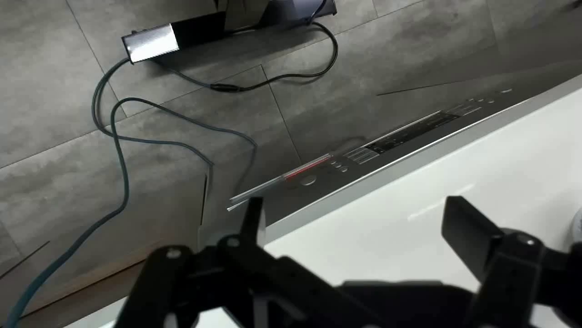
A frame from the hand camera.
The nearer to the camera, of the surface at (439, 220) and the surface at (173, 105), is the surface at (439, 220).
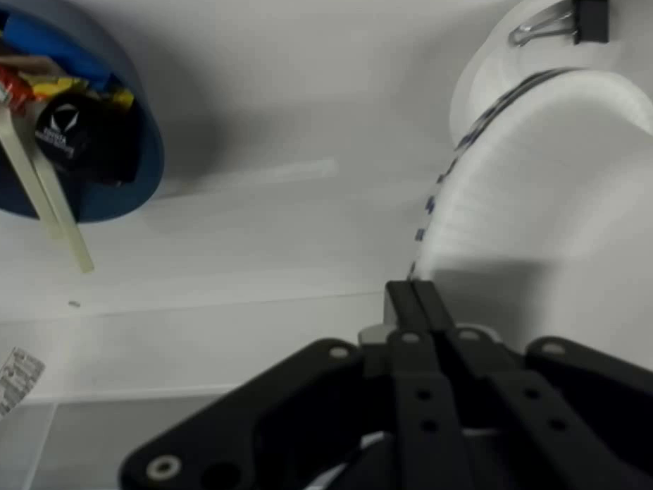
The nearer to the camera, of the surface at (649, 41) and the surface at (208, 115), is the surface at (649, 41).
